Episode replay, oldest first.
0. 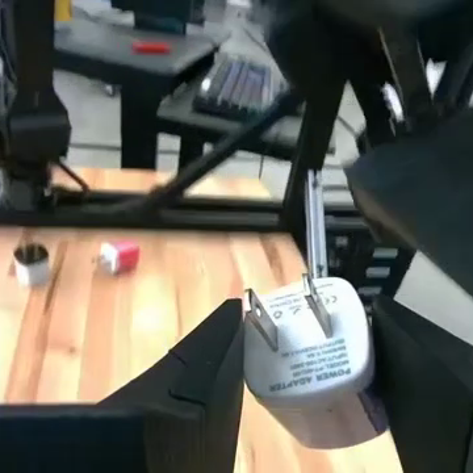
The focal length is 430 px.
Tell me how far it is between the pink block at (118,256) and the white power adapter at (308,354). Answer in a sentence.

From the pink block at (118,256) to the white power adapter at (308,354) it is 44.0 centimeters.

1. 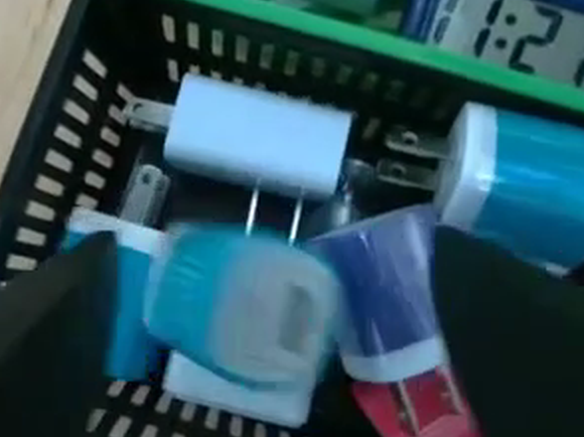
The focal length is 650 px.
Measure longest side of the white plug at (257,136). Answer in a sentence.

Measured end to end, the white plug at (257,136) is approximately 4.6 centimeters.

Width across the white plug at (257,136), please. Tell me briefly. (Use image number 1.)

Edge to edge, the white plug at (257,136) spans 2.6 centimeters.

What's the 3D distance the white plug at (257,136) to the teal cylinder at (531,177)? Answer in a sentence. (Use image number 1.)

The white plug at (257,136) and the teal cylinder at (531,177) sit about 6.5 centimeters from each other.

